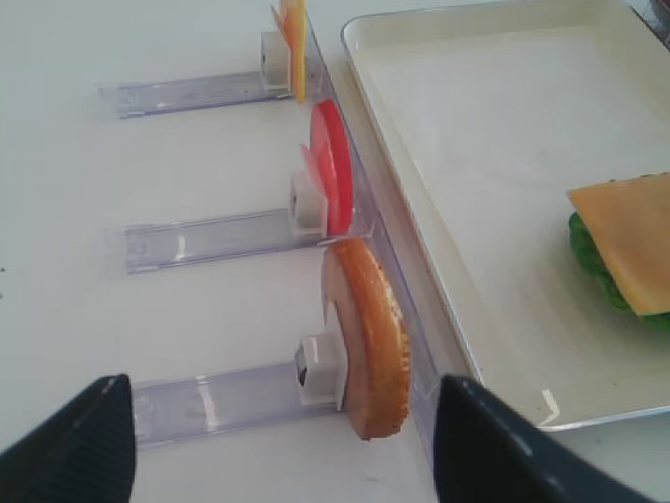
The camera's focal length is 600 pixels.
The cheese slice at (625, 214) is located 31 cm from the end effector's fingertips.
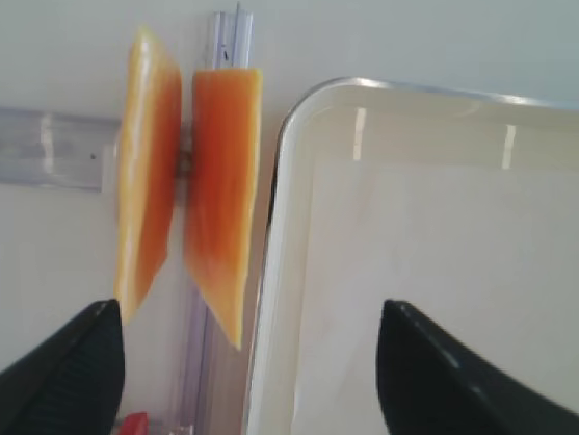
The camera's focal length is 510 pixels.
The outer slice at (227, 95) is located 8 cm from the end effector's fingertips.
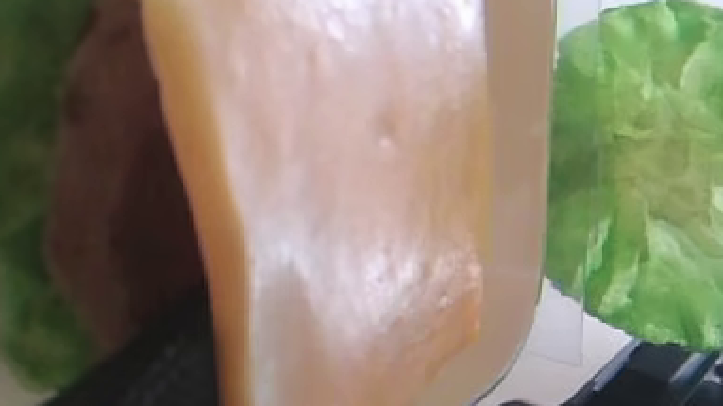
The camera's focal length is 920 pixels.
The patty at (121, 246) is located 5 cm from the end effector's fingertips.
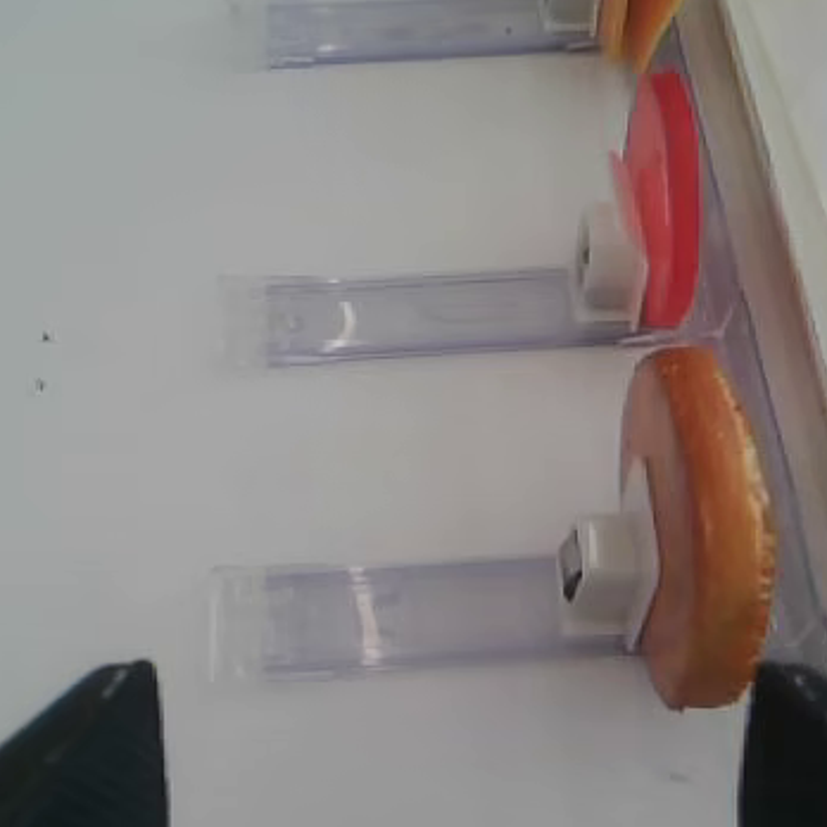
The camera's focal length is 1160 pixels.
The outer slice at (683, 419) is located 18 cm from the end effector's fingertips.
